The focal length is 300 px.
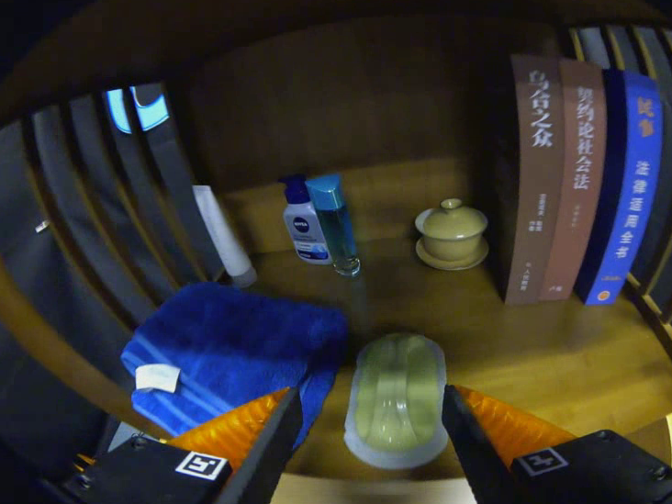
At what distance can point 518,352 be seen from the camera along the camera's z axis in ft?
0.689

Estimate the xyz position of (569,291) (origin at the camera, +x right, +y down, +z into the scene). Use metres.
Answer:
(0.232, 0.042, 0.232)

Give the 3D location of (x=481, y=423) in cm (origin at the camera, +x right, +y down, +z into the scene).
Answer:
(5.4, 7.6, 8.8)

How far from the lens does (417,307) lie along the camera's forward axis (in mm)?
293

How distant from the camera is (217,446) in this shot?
7.9cm

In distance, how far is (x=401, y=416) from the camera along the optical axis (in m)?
0.153

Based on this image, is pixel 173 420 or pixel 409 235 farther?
pixel 409 235

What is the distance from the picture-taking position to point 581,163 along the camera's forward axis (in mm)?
160

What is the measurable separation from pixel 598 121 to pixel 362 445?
31.5 cm

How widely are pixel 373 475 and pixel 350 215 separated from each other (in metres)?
0.343

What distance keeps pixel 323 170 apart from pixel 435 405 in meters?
0.322

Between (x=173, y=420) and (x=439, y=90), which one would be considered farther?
(x=439, y=90)

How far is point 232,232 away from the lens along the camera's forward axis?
0.364 m

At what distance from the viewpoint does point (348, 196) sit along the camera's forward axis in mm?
387

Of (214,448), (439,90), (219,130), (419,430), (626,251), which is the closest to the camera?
(214,448)

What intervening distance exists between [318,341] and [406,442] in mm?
112

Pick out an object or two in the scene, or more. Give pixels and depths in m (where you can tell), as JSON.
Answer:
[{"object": "clear tray", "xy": [396, 399]}, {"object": "folded blue towel", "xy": [233, 352], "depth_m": 0.217}, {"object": "wooden table", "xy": [559, 361], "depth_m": 0.186}, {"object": "lidded cup", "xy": [452, 232], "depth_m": 0.290}]

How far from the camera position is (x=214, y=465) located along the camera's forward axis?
0.060 m
